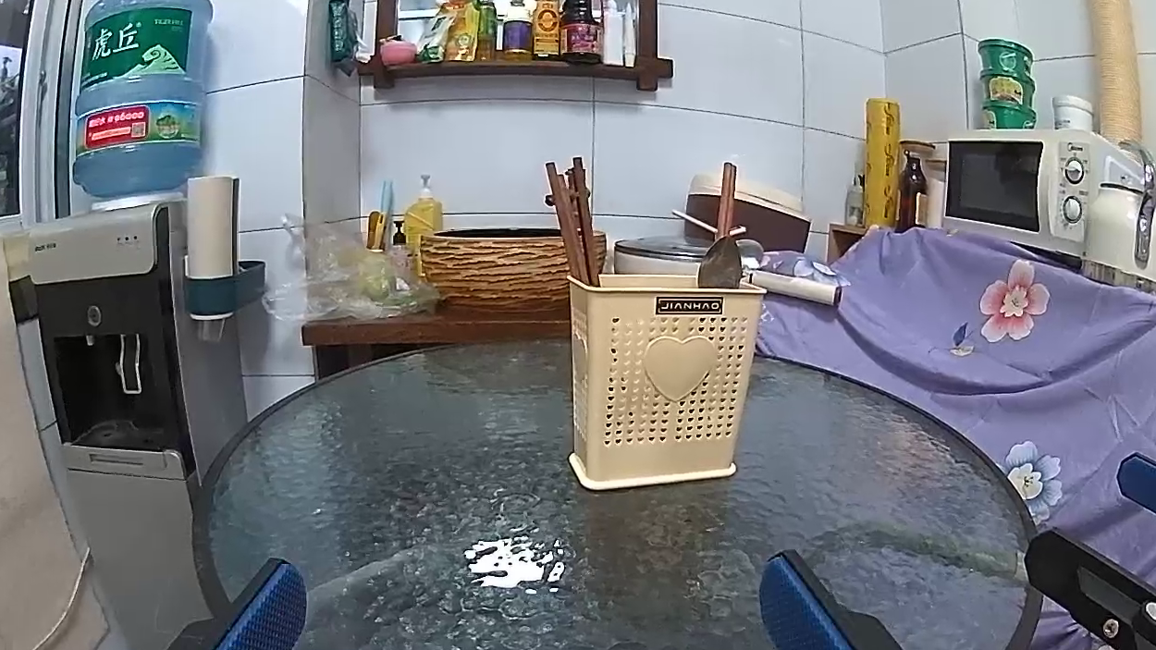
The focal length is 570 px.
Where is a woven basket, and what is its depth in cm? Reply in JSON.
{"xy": [477, 266], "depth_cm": 101.9}
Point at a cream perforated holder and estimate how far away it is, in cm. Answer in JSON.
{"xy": [662, 350], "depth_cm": 40.3}
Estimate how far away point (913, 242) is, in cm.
105.1
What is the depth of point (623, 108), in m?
1.311
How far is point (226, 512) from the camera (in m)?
0.387
